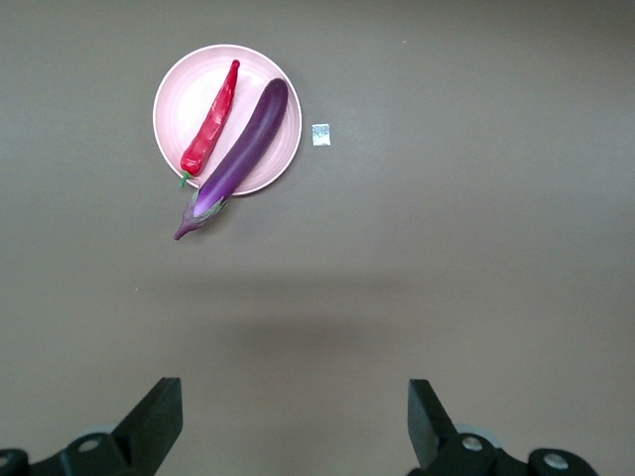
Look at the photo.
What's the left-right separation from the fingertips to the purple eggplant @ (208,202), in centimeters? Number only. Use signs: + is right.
-13
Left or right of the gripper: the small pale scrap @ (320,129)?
right
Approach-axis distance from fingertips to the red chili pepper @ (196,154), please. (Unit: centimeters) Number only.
36
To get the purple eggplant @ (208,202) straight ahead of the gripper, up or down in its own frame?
up
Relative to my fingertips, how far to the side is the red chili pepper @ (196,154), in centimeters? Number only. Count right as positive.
-16
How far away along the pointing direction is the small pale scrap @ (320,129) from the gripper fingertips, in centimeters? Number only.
40
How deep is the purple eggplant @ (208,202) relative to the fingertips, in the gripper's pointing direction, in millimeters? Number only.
340
